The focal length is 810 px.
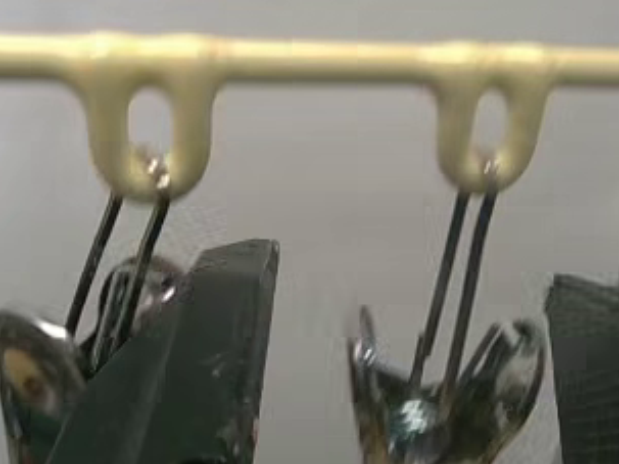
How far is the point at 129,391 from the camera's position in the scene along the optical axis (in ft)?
0.23

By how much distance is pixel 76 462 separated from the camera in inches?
2.54

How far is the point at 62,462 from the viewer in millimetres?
65

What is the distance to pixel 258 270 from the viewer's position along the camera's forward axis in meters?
0.09

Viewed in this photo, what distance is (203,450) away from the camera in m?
0.06

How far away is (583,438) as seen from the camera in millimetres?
85

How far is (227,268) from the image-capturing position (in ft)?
0.29

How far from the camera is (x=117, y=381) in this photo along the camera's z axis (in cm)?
7.2

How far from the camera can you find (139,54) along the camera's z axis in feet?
0.35
